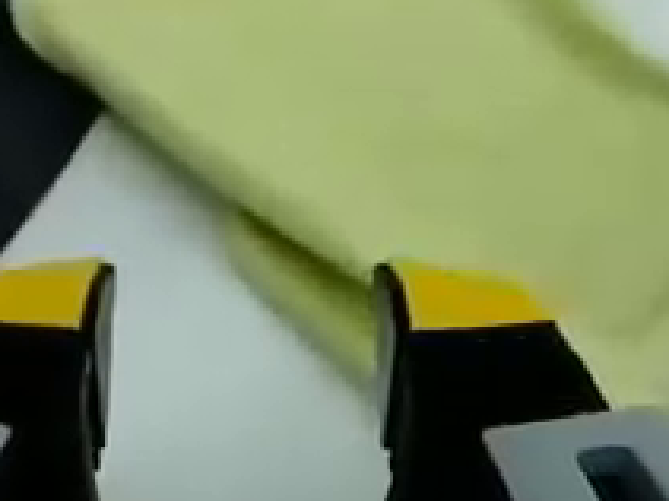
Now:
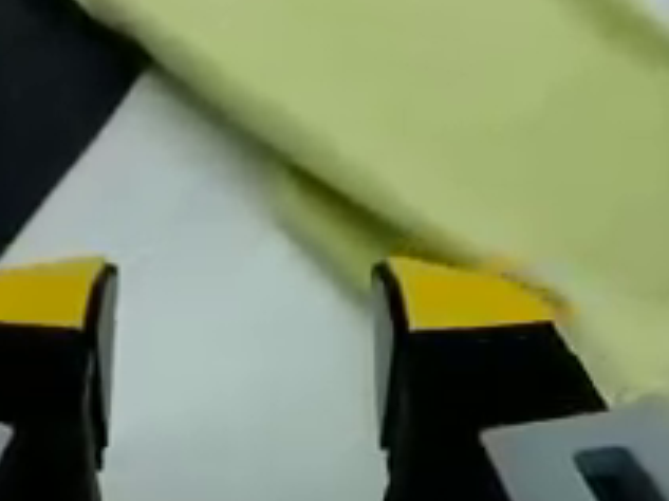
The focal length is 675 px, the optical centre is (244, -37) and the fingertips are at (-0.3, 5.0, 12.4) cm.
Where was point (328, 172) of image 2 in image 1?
[279, 218]
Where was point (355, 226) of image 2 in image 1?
[305, 269]
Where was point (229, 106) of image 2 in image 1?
[181, 152]
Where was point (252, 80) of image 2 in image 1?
[202, 126]
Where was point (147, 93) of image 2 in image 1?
[102, 138]
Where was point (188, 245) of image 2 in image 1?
[150, 283]
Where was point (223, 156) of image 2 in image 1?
[177, 202]
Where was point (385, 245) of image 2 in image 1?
[339, 286]
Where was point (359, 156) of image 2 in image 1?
[312, 199]
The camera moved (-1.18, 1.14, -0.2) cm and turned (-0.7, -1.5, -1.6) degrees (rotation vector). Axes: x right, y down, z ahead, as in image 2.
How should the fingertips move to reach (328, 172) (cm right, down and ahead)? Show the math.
Same point in image 1: (279, 218)
Lens distortion: small
With the camera's turn undone = (279, 218) rotated by (0.7, 1.5, 1.6) degrees = (290, 210)
Parallax in x = 290 − 328 = -38 px
Pixels from centre = 290 − 244 = 46 px
Depth = (focal length × move right − pixels from centre × move ahead) ÷ parallax = (675 × (-1.18) − 46 × (-0.2)) ÷ (-38) = (-796.5 − (-9.2)) ÷ (-38) = -787.3 ÷ (-38) = 20.7 cm
Right of the camera ≈ 2.7 cm
Down from the camera ≈ 6.7 cm
From the fingertips = (right, down, depth) − fingertips = (2.7, 6.7, 20.7) − (-0.3, 5.0, 12.4) = (3.0, 1.7, 8.3) cm
Between the fingers? no
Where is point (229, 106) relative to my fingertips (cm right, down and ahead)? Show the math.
Same point in image 1: (181, 152)
Lens distortion: small
With the camera's turn undone = (181, 152) rotated by (0.7, 1.5, 1.6) degrees = (194, 141)
Parallax in x = 194 − 229 = -35 px
Pixels from centre = 194 − 244 = -50 px
Depth = (focal length × move right − pixels from centre × move ahead) ÷ parallax = (675 × (-1.18) − (-50) × (-0.2)) ÷ (-35) = (-796.5 − 10) ÷ (-35) = -806.5 ÷ (-35) = 23.0 cm
Right of the camera = (x − centre x) × depth ÷ focal length = (229 − 244) × 23.0 ÷ 675 = -0.5 cm
Down from the camera = (y − centre y) × depth ÷ focal length = (106 − (-37)) × 23.0 ÷ 675 = 4.9 cm
From the fingertips = (right, down, depth) − fingertips = (-0.5, 4.9, 23.0) − (-0.3, 5.0, 12.4) = (-0.2, -0.1, 10.6) cm
Between the fingers? no
